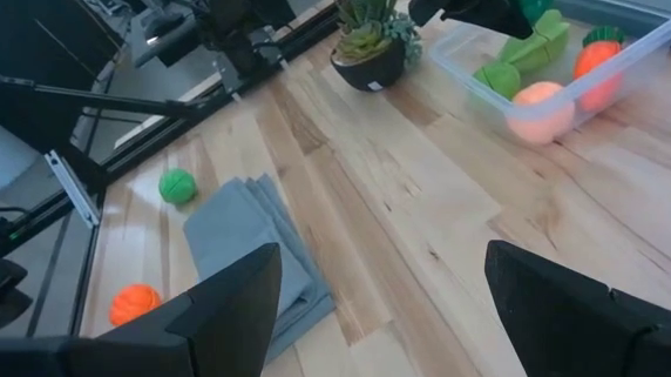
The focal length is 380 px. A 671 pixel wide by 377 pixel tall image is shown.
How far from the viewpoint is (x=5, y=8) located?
360.7 centimetres

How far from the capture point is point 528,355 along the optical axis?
85mm

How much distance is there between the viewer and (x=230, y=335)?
0.072 m

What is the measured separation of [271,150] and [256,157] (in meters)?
0.027

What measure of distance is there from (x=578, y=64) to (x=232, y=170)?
0.450 meters

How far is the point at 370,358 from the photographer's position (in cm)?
30.0

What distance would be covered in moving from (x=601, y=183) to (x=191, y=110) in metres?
0.655

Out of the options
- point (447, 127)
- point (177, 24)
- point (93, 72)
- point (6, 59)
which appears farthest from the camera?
point (93, 72)

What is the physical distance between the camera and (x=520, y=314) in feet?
0.285

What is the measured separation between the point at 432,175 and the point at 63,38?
197.37 inches

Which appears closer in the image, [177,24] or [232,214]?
[232,214]

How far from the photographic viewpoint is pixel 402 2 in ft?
2.181

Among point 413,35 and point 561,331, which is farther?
point 413,35

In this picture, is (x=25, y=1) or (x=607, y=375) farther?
(x=25, y=1)

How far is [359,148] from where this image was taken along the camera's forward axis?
46.9 cm

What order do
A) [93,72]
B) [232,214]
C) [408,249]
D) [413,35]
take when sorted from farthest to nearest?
[93,72], [413,35], [232,214], [408,249]

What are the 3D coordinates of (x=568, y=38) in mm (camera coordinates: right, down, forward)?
(247, -159, 392)

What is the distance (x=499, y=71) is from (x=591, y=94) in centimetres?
9.6

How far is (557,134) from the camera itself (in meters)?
0.336

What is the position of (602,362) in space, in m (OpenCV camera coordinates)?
(0.045, 0.029, 0.062)

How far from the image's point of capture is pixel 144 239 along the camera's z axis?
1.850 feet

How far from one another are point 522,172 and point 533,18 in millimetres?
136

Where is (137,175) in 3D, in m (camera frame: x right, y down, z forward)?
(-0.364, -0.024, 0.713)
